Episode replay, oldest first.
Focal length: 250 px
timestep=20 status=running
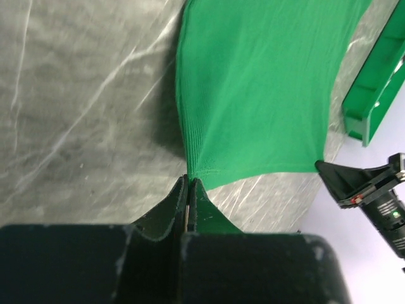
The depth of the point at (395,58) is 51.4 centimetres.
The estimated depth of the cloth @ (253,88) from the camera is 26.8 centimetres.
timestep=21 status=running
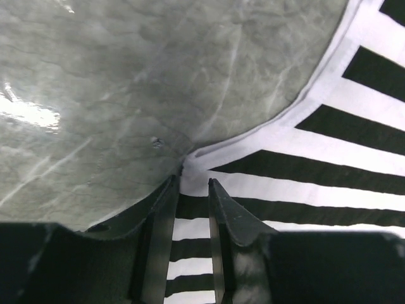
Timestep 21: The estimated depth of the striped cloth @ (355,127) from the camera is 17.6 centimetres.
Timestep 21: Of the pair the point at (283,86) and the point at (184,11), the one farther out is the point at (283,86).
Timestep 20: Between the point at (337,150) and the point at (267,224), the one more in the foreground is the point at (267,224).
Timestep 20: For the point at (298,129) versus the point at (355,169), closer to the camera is the point at (298,129).
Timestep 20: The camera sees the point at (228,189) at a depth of 33.3 centimetres.
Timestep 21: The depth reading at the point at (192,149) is 14.6 centimetres.
